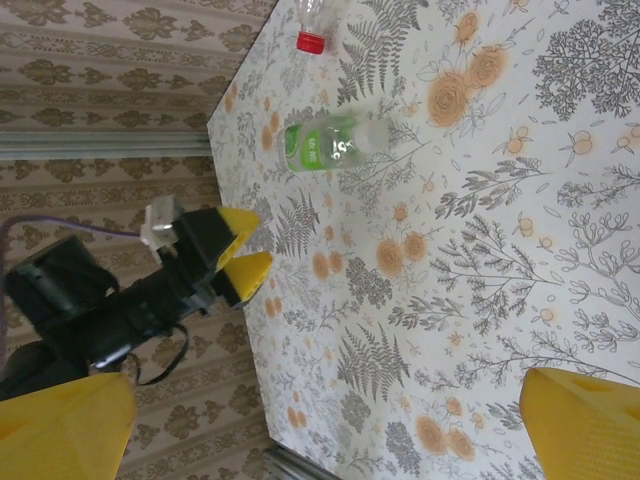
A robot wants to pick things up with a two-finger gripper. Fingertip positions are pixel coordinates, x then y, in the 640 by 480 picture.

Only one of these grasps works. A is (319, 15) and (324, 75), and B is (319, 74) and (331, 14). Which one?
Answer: B

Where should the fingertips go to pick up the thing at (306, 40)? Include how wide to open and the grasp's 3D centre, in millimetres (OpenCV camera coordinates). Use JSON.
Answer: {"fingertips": [[321, 62], [325, 28]], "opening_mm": 37, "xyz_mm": [1, -230, 461]}

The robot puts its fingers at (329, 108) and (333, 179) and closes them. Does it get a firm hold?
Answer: Yes

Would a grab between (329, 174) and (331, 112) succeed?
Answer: Yes

